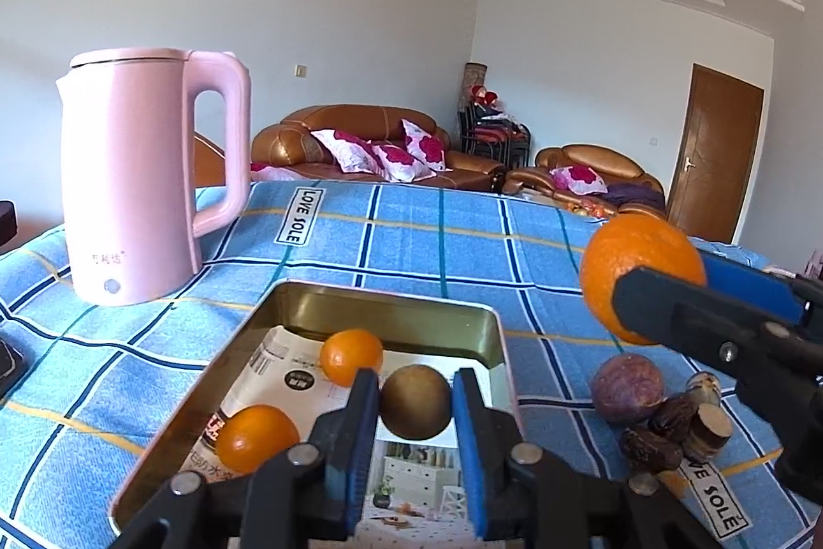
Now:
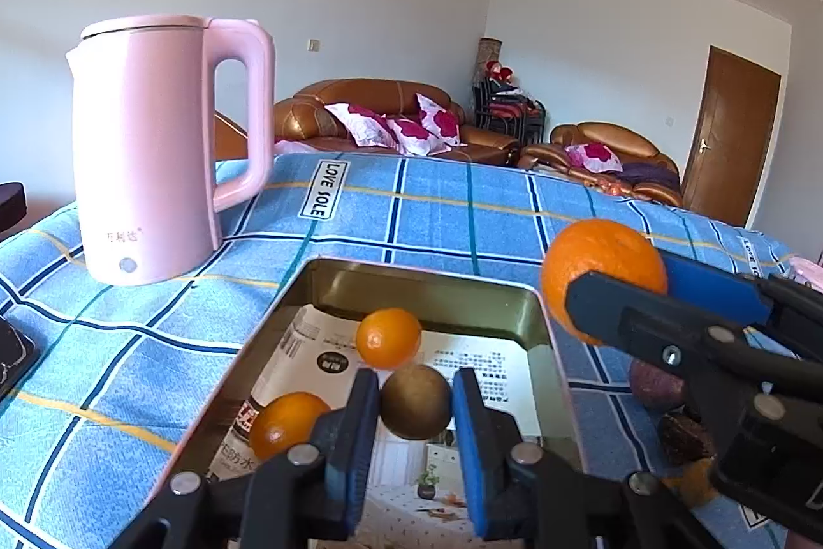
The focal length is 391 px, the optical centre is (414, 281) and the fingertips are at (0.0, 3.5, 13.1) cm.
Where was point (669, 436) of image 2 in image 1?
[630, 449]
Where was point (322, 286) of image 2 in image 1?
[291, 308]
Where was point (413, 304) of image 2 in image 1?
[378, 325]
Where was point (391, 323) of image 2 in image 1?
[352, 343]
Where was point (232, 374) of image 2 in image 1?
[199, 388]
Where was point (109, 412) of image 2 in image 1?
[91, 421]
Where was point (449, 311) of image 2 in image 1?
[413, 331]
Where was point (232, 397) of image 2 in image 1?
[202, 409]
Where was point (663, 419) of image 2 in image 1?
[625, 433]
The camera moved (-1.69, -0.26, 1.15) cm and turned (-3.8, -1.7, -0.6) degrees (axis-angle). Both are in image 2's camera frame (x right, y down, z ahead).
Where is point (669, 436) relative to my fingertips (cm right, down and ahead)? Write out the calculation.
Same point in image 1: (630, 449)
Lens distortion: too large to triangulate
Depth ≈ 17.1 cm
Right of the camera ≈ 14.2 cm
Down from the camera ≈ 8.6 cm
Offset = (right, down, depth) - fingertips = (14.2, 8.6, 17.1) - (0.0, 3.5, 13.1) = (14.2, 5.1, 4.0) cm
If I closed now, would that point be between the fingertips? no
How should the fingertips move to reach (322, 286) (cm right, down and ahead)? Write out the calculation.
Same point in image 1: (291, 308)
Lens distortion: too large to triangulate
Depth ≈ 25.5 cm
Right of the camera = (x - centre x) * depth / focal length = (322 - 414) * 25.5 / 391 = -6.0 cm
Down from the camera = (y - centre y) * depth / focal length = (286 - 281) * 25.5 / 391 = 0.3 cm
Offset = (right, down, depth) - fingertips = (-6.0, 0.3, 25.5) - (0.0, 3.5, 13.1) = (-6.0, -3.2, 12.4) cm
If I closed now, would that point be between the fingertips? no
